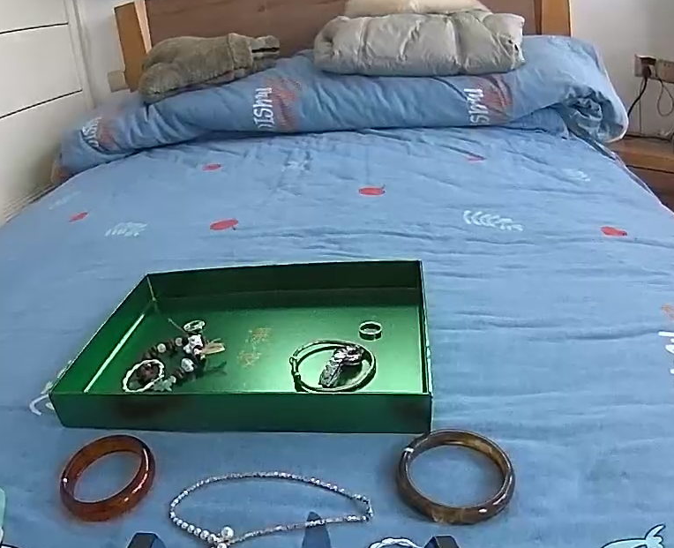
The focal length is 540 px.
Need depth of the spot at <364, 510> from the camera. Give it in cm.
About 30.4 centimetres from the camera.
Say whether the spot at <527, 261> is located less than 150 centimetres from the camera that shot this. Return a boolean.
true
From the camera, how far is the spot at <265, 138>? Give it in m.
The spot at <265, 138> sits about 1.442 metres away.
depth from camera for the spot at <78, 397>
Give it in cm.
Around 38.3 centimetres.
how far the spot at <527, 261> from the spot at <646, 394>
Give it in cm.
I'd say 26.3 centimetres.
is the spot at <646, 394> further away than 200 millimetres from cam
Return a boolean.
true
